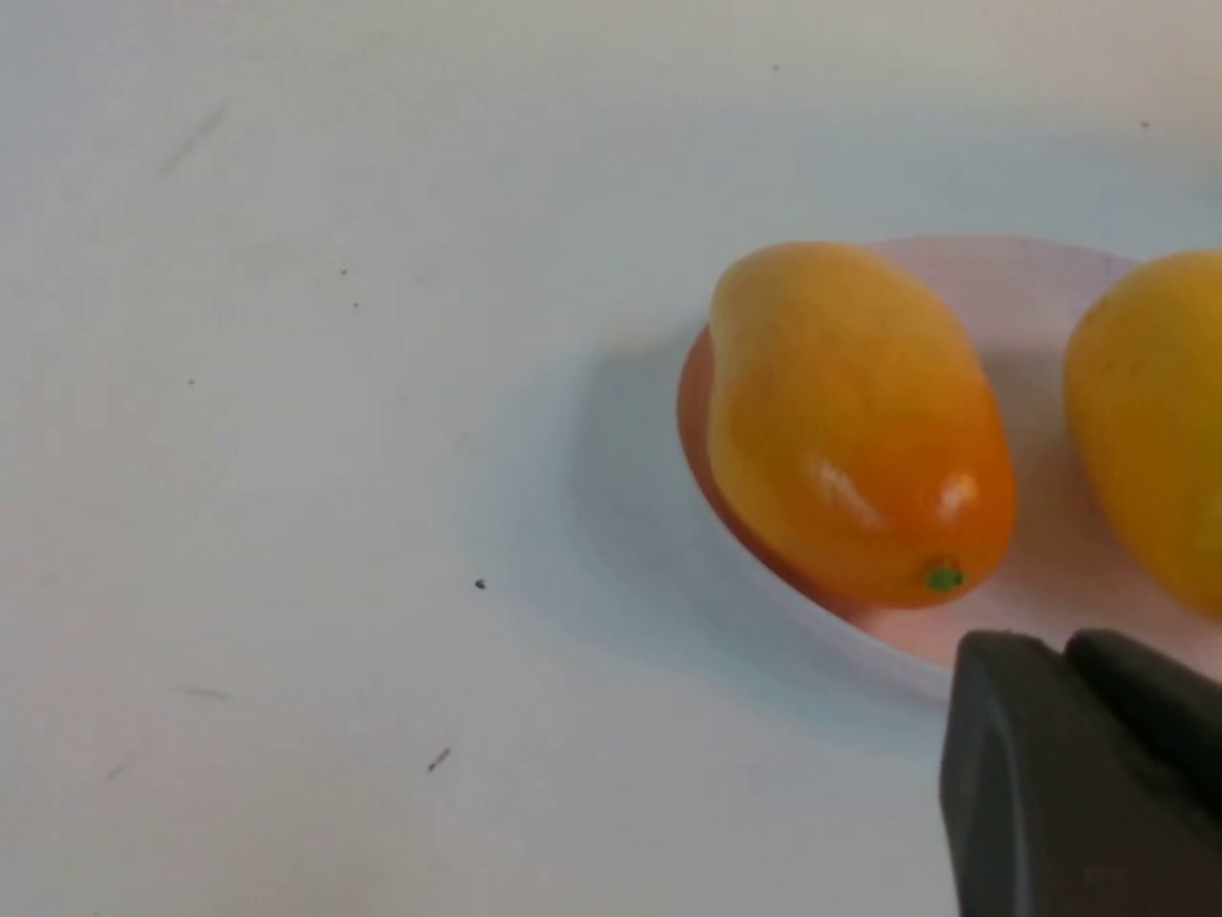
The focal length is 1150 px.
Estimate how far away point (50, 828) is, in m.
0.242
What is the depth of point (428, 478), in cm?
31.6
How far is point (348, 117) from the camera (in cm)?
48.5
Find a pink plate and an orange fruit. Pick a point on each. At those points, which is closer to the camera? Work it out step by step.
Pink plate: pixel (1020, 291), depth ≈ 36.3 cm
Orange fruit: pixel (860, 449), depth ≈ 23.9 cm
Depths: 23.9 < 36.3
Answer: orange fruit
